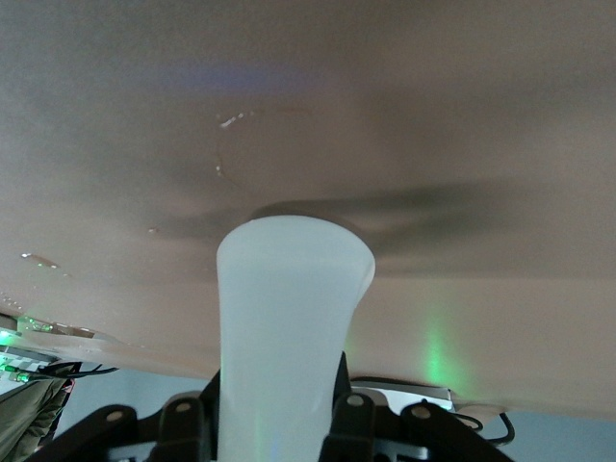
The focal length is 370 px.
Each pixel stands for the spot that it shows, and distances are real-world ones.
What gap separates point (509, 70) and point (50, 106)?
0.417 feet

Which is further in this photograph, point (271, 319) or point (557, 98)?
point (271, 319)

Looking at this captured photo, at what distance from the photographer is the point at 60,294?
1.107 ft

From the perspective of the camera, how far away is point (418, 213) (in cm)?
13.6

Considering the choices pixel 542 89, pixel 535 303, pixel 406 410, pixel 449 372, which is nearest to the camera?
pixel 542 89

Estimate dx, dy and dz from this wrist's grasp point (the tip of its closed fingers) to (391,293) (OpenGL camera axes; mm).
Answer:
(57, 25, -50)

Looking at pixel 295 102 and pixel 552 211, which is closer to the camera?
pixel 295 102

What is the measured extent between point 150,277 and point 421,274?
0.177 m

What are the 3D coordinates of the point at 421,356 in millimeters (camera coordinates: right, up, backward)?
(105, -118, -353)

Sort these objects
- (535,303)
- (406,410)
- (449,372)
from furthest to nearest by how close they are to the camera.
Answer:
(449,372) → (535,303) → (406,410)

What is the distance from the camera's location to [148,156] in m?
0.129

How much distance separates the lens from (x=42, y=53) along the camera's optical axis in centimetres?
9.5

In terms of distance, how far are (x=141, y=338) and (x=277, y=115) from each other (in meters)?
0.499

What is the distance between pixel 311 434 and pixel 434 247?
8.8 cm

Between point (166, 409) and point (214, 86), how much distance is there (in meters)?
0.095

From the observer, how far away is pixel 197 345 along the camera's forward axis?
48.0 cm

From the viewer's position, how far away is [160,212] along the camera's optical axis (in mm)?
164

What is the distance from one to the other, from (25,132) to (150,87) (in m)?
0.061

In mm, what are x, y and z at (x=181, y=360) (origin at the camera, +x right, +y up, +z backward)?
(-233, -231, -670)

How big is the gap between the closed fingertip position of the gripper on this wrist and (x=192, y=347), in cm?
39.5

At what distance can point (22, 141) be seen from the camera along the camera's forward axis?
0.131 m

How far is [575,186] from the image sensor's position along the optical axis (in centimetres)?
11.1

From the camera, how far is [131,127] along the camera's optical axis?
0.116 m

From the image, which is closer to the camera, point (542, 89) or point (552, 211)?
point (542, 89)

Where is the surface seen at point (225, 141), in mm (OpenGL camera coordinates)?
(-26, 28, -116)

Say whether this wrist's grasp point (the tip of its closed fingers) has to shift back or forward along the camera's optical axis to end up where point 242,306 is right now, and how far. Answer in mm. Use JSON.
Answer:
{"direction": "back", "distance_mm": 35}

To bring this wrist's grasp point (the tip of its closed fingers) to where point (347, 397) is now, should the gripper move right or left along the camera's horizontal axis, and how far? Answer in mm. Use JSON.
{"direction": "right", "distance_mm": 23}
